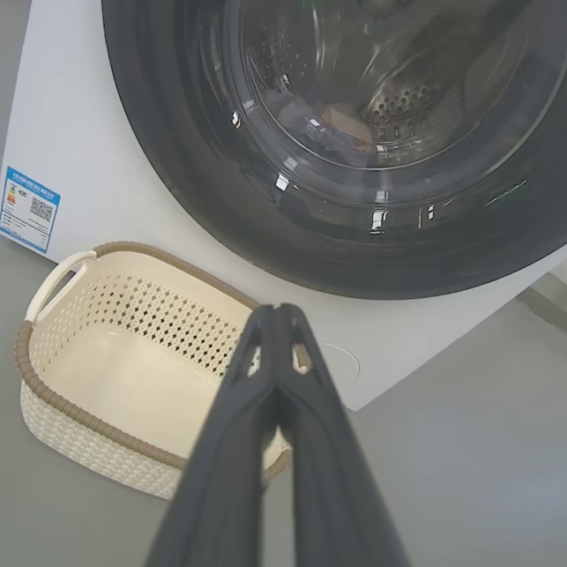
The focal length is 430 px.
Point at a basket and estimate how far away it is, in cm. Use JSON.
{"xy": [126, 345], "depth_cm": 56.1}
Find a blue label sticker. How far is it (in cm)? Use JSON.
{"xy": [28, 204], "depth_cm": 51.8}
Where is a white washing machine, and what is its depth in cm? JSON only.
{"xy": [357, 114], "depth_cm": 43.8}
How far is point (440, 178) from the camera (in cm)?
42.8
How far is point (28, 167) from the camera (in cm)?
48.7
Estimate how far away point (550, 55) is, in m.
0.34
